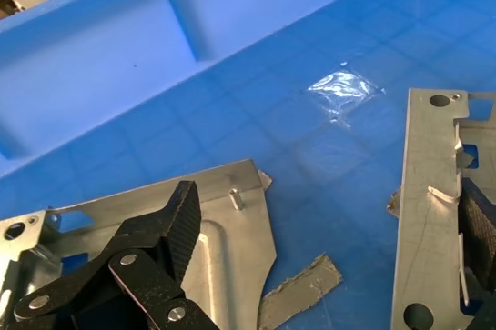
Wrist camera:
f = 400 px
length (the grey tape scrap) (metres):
0.035
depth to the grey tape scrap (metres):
0.149
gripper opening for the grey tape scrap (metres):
0.013
